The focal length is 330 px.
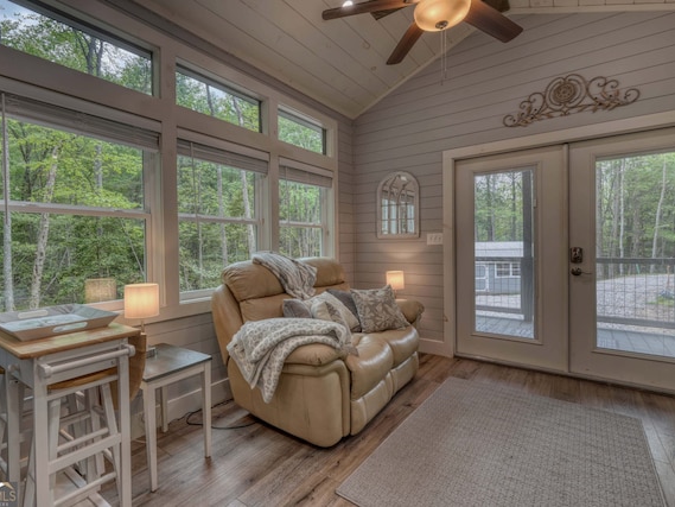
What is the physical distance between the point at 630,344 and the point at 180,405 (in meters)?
3.63

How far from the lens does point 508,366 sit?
337cm

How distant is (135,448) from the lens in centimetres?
195

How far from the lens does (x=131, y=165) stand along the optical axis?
2.18m

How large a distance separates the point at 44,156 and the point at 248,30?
5.76 ft

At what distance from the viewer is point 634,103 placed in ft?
9.07

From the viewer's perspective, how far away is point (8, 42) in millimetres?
1671

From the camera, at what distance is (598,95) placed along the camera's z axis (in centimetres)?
289

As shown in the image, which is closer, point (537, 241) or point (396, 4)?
point (396, 4)

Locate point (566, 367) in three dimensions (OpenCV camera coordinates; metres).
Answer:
(2.08, 1.04, 3.13)

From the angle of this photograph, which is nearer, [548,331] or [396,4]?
[396,4]

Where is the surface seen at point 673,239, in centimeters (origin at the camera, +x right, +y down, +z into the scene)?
(263, -11, 274)

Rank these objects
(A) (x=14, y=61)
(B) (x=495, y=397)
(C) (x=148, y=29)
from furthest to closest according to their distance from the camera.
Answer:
1. (B) (x=495, y=397)
2. (C) (x=148, y=29)
3. (A) (x=14, y=61)

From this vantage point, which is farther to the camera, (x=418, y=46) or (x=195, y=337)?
(x=418, y=46)

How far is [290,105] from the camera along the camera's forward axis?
11.0 feet

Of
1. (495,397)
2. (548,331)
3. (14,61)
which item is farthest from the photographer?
(548,331)

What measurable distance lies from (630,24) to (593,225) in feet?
5.28

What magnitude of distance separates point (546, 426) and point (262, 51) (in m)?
3.58

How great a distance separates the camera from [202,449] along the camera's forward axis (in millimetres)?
1945

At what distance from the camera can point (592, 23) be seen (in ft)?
9.55

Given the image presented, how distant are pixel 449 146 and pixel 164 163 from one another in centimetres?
278

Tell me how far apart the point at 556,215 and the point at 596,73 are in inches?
47.4

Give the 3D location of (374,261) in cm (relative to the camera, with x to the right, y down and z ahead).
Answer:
(44, 10, 412)
